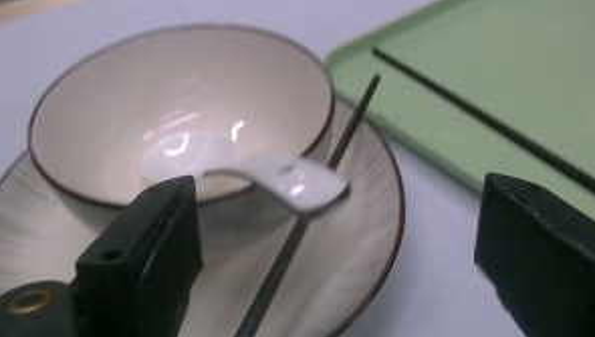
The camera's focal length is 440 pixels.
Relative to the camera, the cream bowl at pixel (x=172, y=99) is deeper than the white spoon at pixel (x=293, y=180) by 91 millimetres.
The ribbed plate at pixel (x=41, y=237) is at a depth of 198 millimetres.
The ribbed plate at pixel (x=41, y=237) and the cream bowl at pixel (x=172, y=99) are 87 millimetres apart.
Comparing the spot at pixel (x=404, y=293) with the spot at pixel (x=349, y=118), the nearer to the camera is the spot at pixel (x=404, y=293).
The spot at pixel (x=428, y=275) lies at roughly 195 millimetres from the camera.
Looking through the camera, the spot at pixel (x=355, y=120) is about 218 millimetres away.
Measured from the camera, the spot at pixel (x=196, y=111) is 214 millimetres away.
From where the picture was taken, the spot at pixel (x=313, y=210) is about 110 millimetres away.
